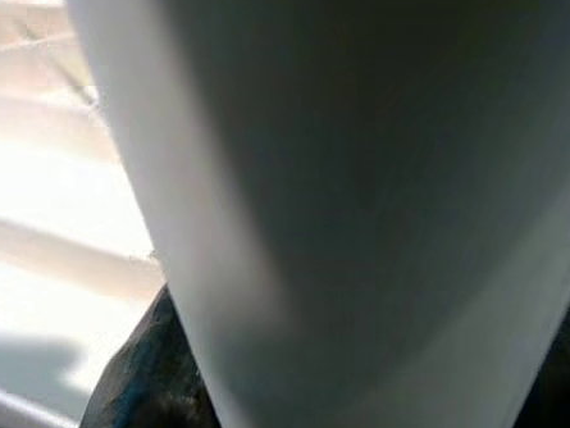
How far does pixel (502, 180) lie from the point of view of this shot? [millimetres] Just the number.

46

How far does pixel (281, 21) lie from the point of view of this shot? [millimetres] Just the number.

39

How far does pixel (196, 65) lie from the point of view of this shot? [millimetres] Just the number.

44

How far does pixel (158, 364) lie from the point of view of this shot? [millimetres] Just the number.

63

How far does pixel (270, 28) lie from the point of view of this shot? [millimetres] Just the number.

39

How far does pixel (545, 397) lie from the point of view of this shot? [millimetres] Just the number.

61

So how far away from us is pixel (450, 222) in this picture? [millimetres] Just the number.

48

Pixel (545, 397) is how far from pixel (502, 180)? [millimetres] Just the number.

30

